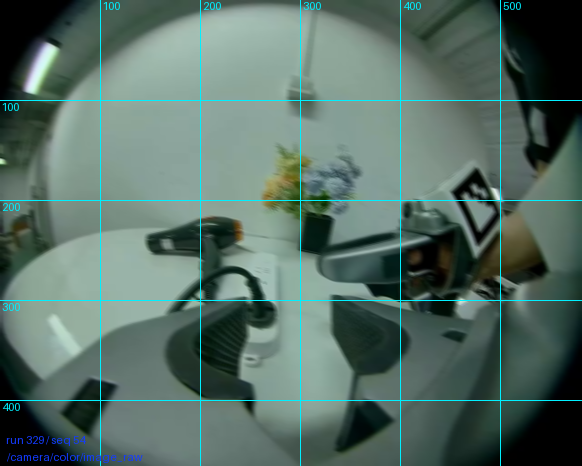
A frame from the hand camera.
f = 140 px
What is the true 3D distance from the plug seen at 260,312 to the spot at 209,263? 15.2 cm
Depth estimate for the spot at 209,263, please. 22.7 cm
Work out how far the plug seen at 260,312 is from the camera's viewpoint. 13.5 cm
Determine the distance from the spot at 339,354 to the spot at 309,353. 4.0 cm
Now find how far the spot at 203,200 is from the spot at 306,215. 40.2 cm
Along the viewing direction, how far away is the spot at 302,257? 40.5 cm
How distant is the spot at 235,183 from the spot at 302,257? 35.6 cm
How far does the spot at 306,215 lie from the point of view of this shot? 40.2 cm
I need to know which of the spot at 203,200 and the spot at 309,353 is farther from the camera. The spot at 203,200
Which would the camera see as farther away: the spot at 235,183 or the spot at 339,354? The spot at 235,183
